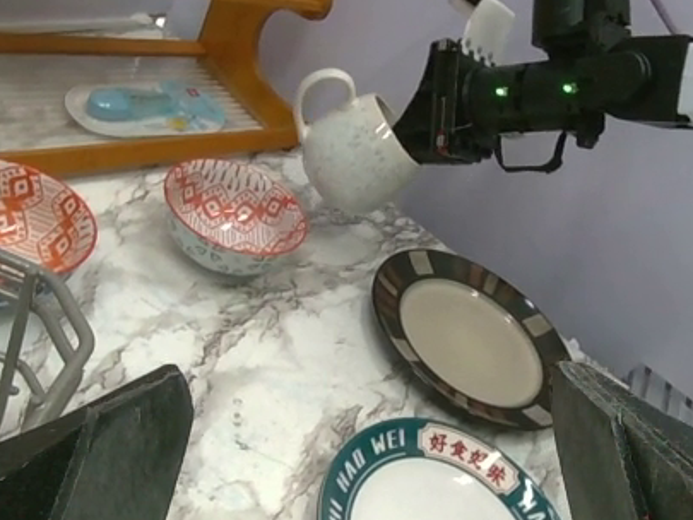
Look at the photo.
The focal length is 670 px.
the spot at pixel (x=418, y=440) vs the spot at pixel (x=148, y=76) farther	the spot at pixel (x=148, y=76)
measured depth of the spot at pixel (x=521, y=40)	70.0 cm
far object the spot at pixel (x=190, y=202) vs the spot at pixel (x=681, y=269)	the spot at pixel (x=681, y=269)
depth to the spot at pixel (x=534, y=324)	68.6 cm
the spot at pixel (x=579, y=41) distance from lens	48.8 cm
